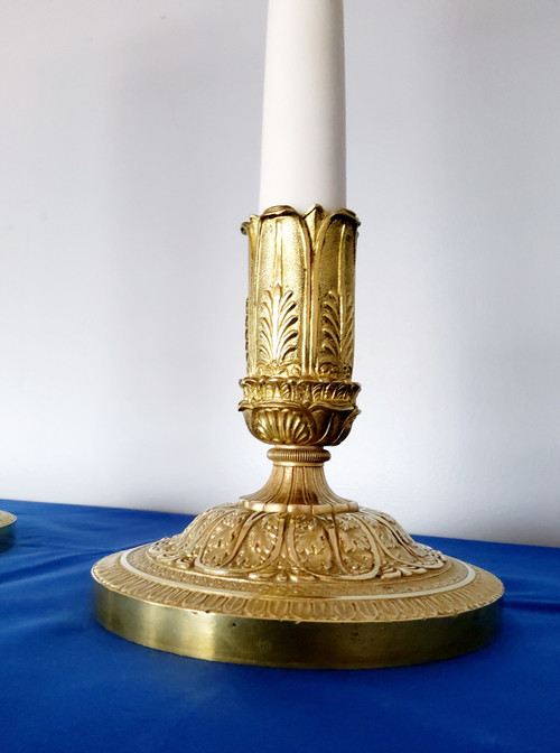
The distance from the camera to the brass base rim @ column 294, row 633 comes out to 0.281 m.
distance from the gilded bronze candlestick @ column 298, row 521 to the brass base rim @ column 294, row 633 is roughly 0.050 m
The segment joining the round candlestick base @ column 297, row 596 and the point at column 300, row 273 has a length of 0.102 m.
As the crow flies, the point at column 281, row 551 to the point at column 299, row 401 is 0.048 m.
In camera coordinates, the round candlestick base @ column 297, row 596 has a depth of 0.294 m.
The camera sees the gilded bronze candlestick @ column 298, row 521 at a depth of 0.324 m.
